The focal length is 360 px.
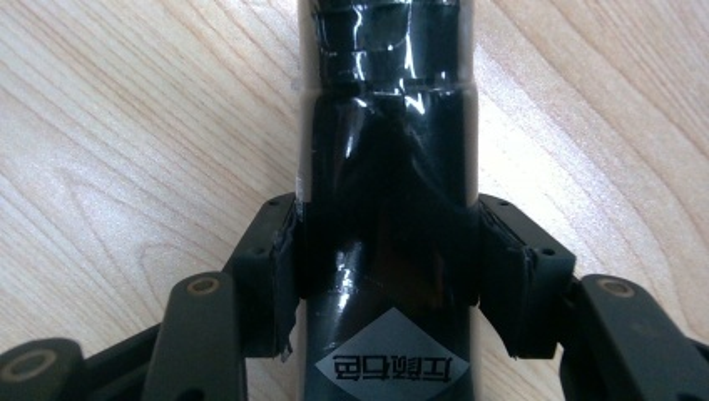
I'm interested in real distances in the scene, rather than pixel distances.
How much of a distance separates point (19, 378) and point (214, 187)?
0.06m

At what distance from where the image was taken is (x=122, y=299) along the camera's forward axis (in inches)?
4.37

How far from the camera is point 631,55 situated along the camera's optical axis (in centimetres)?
10.4

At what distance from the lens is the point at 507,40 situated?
10.2 centimetres

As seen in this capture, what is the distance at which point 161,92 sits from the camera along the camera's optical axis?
0.336 ft

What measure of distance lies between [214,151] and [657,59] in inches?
5.13

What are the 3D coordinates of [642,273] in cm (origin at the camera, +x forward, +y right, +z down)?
(11.2, 9.0, 2.3)

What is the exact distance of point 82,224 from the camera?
107 millimetres

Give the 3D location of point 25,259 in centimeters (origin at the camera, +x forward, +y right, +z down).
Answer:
(10.9, -9.9, 1.8)

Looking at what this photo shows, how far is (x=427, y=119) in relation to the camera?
0.07m

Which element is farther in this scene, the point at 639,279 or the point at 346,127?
the point at 639,279

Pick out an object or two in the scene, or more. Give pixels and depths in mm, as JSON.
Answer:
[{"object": "grey diamond label", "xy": [393, 346], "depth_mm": 75}]

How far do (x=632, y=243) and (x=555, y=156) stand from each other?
3.7 cm

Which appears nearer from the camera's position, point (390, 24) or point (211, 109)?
point (390, 24)

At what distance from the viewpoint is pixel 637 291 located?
64mm

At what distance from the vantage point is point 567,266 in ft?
0.22

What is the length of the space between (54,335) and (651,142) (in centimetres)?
19.1
